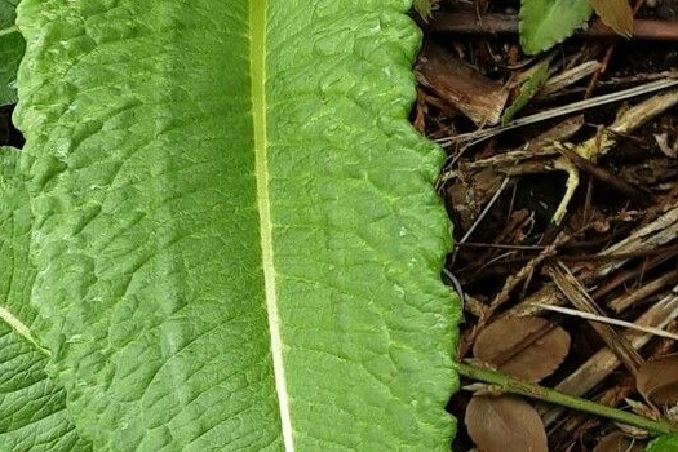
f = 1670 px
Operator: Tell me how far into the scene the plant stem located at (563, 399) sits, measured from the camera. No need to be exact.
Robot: 56 centimeters
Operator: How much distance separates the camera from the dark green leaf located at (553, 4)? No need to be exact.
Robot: 56 centimeters
